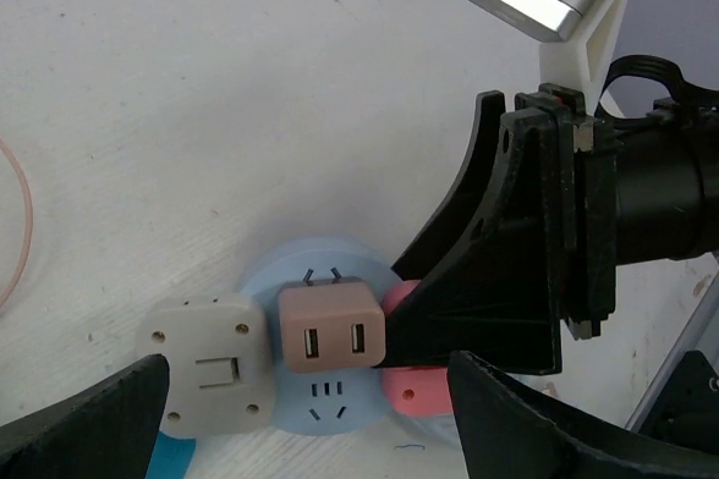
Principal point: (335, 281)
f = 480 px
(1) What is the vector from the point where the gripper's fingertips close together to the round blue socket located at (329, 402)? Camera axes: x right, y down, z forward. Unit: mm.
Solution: (5, 35, 85)
